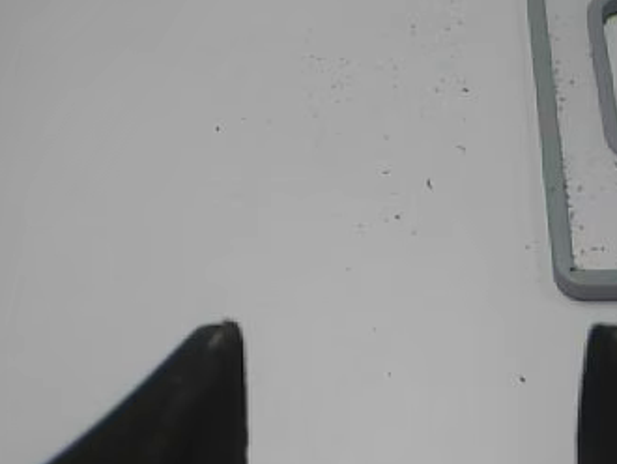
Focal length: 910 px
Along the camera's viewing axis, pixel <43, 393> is 377 mm out.
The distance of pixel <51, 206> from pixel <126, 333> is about 79 mm.
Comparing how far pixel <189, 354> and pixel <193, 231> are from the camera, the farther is pixel <193, 231>.
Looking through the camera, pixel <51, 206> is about 427 mm away.
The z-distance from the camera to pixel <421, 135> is 416 mm.
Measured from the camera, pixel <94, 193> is 427 mm away.
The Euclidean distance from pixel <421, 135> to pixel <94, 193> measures 150 mm.
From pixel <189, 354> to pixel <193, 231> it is 301 mm.
